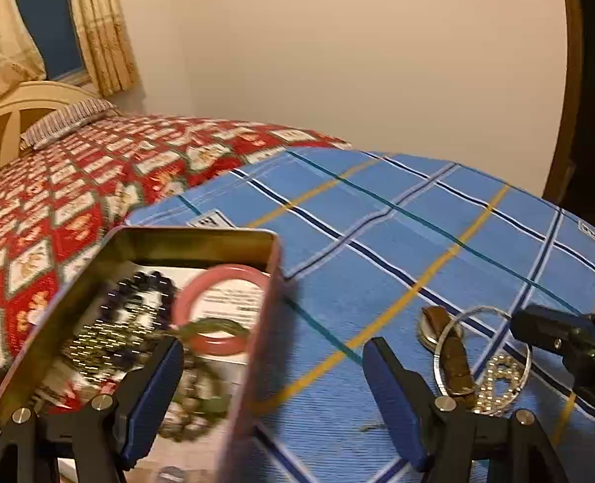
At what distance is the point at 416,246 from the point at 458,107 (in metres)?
1.081

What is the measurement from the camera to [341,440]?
14.0cm

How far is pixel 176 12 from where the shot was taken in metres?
1.674

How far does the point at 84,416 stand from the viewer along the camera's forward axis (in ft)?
0.187

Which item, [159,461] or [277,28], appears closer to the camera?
[159,461]

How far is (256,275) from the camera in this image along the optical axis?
0.233 m

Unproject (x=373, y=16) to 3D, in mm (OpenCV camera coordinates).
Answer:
(344, -961, 1001)

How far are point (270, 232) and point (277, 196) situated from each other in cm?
12.6

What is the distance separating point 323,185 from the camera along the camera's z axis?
13.55 inches

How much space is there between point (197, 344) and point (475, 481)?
0.642 ft

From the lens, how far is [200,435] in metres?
0.140

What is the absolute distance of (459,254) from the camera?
0.246 metres

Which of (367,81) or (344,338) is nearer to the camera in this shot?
(344,338)

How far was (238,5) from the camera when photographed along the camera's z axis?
135.9 centimetres

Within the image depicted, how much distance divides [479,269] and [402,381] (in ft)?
0.635

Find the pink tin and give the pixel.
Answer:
(230, 415)

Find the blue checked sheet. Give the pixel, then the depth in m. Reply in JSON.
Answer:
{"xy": [441, 238], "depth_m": 0.264}

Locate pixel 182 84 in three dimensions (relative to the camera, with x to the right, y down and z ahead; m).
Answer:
(-0.899, -1.297, 2.099)

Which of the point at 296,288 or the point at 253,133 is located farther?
the point at 253,133
